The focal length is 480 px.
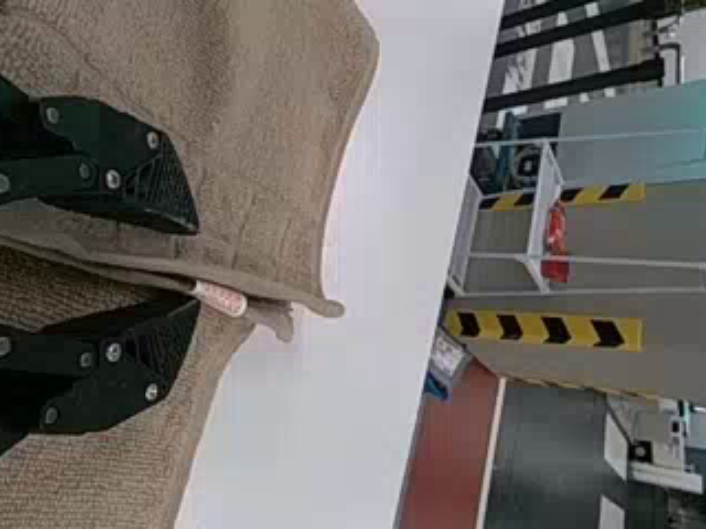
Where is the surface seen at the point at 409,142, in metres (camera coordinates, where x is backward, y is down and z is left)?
(-0.382, -0.098, -0.045)

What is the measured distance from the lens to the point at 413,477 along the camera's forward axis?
2057 mm

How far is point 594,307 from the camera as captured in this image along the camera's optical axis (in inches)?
72.68

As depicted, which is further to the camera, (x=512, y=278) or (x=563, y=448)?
(x=563, y=448)

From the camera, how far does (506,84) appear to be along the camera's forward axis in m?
2.925

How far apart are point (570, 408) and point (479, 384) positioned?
81.61 inches

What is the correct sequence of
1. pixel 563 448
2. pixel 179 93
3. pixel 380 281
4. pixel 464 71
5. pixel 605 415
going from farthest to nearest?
pixel 605 415, pixel 563 448, pixel 464 71, pixel 380 281, pixel 179 93

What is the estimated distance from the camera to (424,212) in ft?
1.313

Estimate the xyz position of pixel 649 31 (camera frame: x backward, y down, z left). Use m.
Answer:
(-8.298, -4.133, -5.267)

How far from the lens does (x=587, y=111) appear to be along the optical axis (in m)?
2.323

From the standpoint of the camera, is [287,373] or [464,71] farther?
[464,71]

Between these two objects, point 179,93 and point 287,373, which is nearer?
point 179,93

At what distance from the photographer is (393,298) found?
0.362 meters

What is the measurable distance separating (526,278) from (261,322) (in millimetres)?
1952

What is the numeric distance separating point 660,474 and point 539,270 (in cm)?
748.5

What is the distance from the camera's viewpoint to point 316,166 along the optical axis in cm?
28.6

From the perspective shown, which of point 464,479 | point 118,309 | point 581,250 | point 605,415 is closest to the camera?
point 118,309

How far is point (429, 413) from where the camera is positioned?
7.087 feet

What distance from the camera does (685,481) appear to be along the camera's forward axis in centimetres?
708.0

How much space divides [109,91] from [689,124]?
2440 mm

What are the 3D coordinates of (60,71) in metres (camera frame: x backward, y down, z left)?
(-0.176, -0.071, 0.107)

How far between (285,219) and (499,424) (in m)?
2.882

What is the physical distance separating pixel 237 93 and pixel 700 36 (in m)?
10.484
